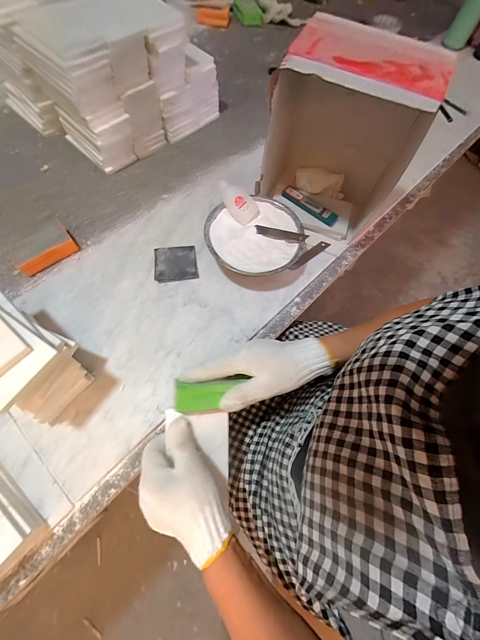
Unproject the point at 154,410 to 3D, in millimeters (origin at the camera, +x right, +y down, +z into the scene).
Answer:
(-120, 128, 382)

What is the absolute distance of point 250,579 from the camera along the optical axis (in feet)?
0.836

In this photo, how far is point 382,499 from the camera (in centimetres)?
17.2

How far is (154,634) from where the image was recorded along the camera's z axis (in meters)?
0.863

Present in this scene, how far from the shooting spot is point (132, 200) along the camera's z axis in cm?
54.2

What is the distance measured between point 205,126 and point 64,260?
0.451 metres

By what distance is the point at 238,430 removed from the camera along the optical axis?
0.428 metres

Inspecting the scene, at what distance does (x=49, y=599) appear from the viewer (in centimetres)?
85.6

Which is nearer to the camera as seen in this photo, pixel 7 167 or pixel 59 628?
pixel 7 167

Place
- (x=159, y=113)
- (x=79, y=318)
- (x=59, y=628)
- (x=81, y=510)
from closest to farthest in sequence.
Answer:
(x=81, y=510) < (x=79, y=318) < (x=159, y=113) < (x=59, y=628)

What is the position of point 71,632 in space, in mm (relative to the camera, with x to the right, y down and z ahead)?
(-538, 1001, 865)

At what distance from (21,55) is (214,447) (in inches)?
28.64

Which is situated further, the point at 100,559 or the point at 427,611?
the point at 100,559

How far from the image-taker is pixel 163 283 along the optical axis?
460mm

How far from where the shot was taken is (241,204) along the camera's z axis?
0.463 meters

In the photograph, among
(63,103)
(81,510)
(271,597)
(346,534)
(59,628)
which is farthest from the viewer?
(59,628)

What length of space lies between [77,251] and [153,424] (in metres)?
0.336

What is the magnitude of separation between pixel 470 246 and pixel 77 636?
2472 millimetres

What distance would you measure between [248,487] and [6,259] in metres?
0.547

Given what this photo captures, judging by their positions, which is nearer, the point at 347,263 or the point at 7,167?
the point at 347,263

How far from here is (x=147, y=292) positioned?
1.493 feet

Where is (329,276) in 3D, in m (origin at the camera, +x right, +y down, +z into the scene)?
(0.167, -0.081, 0.502)

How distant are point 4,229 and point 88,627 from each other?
1.217 meters
